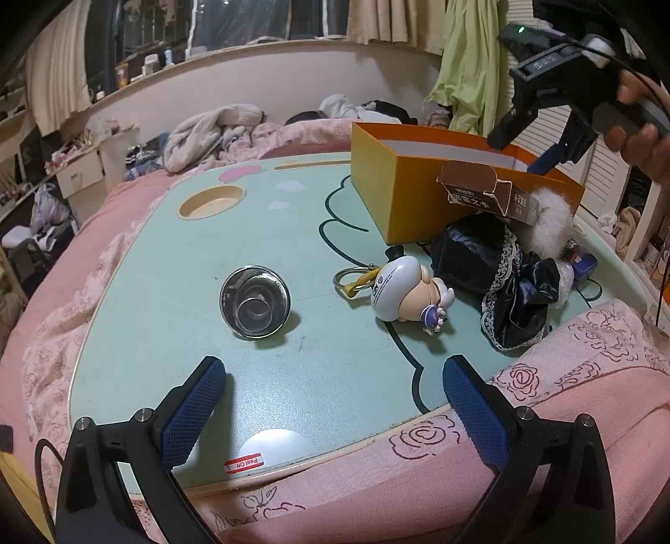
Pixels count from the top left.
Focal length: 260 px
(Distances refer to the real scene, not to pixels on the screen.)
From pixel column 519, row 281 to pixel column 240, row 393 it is 14.9 centimetres.
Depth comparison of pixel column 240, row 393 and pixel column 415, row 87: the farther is pixel column 415, row 87.
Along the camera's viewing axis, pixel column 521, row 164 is 24.6 centimetres out.
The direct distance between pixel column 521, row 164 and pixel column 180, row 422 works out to 40.0 centimetres.
